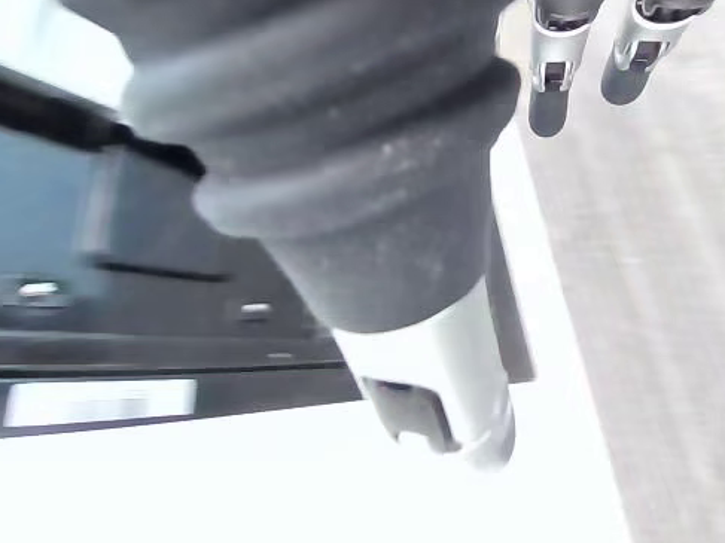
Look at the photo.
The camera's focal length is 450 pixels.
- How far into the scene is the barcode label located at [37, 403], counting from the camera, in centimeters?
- Its depth is about 12.8 cm.
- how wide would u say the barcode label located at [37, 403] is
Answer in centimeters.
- I'd say 1.2 cm.
